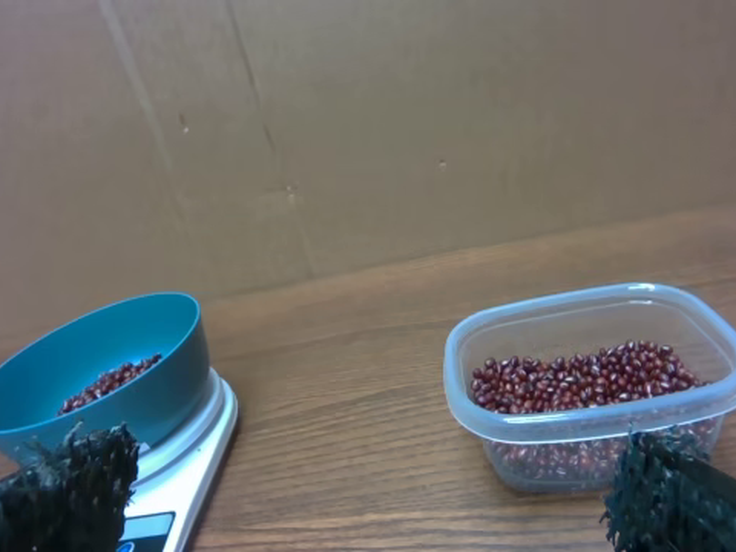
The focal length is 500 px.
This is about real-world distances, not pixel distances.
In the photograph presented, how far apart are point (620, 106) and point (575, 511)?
1.436 ft

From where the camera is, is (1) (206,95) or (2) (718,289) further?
(1) (206,95)

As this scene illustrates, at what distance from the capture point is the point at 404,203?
23.81 inches

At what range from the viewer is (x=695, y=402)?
230 millimetres

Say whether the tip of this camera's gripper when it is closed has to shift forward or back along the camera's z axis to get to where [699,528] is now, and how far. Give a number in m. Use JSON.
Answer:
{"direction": "back", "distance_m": 0.023}

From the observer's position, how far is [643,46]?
0.51 metres

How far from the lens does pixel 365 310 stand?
546mm

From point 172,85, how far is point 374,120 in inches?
9.39

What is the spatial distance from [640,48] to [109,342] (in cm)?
59.7

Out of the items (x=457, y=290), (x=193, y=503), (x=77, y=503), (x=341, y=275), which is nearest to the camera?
(x=77, y=503)

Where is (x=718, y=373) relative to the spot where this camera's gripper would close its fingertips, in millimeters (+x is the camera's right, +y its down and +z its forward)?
(187, 18, 168)

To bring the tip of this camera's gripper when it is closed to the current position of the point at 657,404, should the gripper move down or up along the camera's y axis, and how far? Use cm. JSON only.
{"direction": "down", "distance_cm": 2.7}

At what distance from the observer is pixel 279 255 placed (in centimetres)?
65.2

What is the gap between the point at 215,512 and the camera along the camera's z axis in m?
0.34

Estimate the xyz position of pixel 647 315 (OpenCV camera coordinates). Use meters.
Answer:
(0.183, 0.025, 0.319)

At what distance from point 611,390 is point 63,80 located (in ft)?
2.15

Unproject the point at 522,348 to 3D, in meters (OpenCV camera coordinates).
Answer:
(0.107, 0.051, 0.343)

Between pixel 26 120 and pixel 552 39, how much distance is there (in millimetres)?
622

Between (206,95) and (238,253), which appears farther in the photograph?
(238,253)

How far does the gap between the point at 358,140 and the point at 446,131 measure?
4.06 inches

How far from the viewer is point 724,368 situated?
10.12 inches

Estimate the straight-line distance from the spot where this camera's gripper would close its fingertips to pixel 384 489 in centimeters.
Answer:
25.1

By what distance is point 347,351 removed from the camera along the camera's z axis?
481 mm

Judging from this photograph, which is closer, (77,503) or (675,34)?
(77,503)

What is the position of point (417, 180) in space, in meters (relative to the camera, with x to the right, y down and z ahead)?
(0.060, -0.114, 0.591)

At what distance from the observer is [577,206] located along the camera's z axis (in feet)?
1.91

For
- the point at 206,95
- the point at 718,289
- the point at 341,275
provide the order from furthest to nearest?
1. the point at 341,275
2. the point at 206,95
3. the point at 718,289
